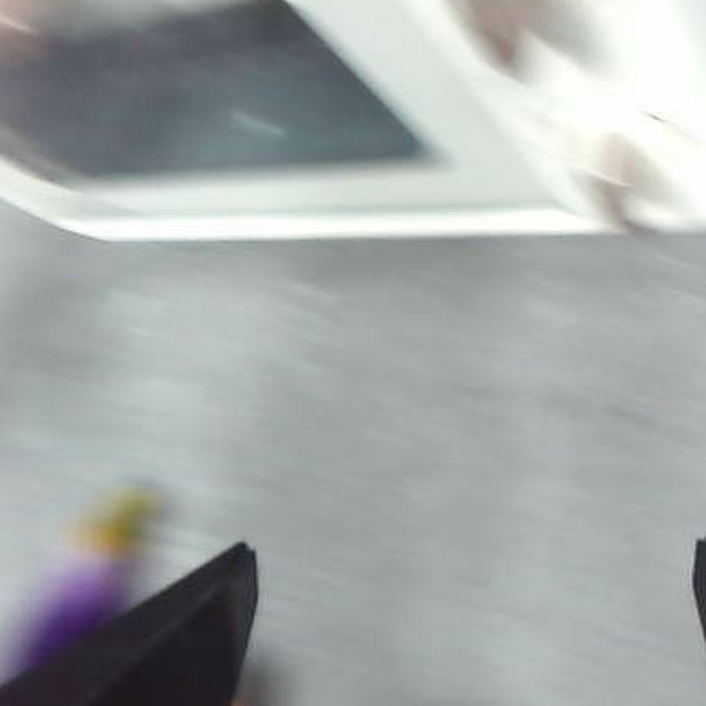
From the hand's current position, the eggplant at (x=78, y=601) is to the left.
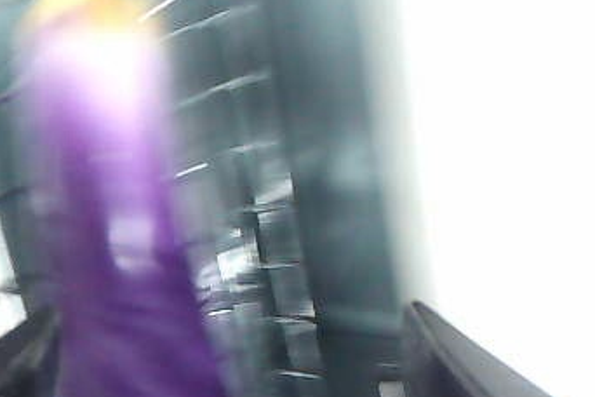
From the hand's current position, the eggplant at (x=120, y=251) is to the left.
